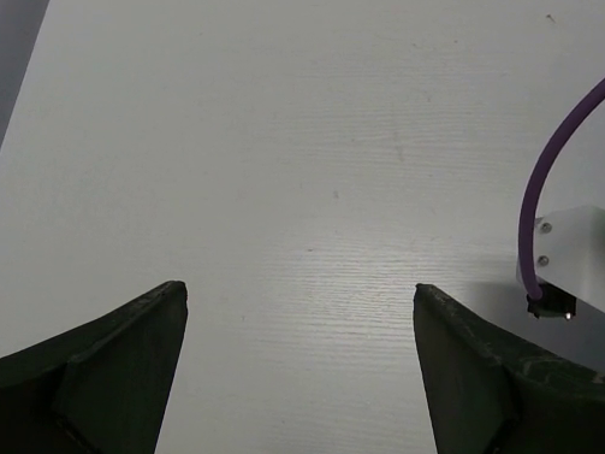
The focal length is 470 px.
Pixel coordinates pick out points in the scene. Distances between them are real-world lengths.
how far apart point x=58, y=186 and point x=101, y=234
Answer:
70 millimetres
Find the depth of point x=93, y=395.
Answer:
90 millimetres
Need the closer of point x=531, y=70 and point x=537, y=365 to the camera.
Answer:
point x=537, y=365
how far away is point x=171, y=101 from the camera in this shot
Answer:
450 millimetres
What's the distance from my viewpoint to point x=519, y=119?
Answer:
396 millimetres
Could you work out the distance between point x=171, y=101 and point x=537, y=365?
Answer:
429 millimetres
